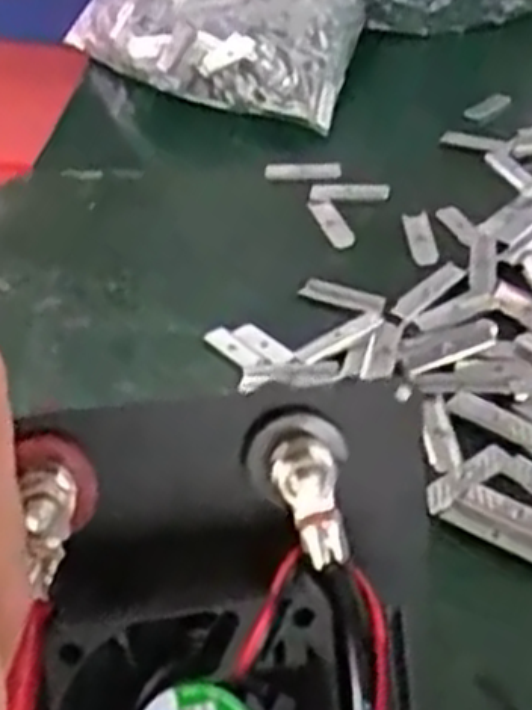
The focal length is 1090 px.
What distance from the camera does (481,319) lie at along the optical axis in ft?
1.14

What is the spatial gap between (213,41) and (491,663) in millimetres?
302

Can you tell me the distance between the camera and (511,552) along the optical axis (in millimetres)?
283

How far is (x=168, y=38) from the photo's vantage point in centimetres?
46.6

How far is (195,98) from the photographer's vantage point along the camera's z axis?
0.48 metres

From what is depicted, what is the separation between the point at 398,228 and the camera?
1.283 ft

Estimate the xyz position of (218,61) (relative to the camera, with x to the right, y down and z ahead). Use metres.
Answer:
(-0.021, -0.128, 0.466)

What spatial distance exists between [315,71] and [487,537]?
0.25 meters

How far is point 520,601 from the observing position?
0.27m

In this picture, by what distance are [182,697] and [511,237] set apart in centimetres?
23.3

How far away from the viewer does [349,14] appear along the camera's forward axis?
477mm

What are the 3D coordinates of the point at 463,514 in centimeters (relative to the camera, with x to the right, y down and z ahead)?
(5.2, 4.2, 29.2)

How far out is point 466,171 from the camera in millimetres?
428

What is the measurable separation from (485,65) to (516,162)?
13.1 cm

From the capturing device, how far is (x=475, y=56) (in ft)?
1.73

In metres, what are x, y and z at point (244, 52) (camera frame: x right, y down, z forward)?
(-0.009, -0.130, 0.458)

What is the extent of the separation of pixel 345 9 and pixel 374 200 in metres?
0.12

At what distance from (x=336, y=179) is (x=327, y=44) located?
8.5 cm
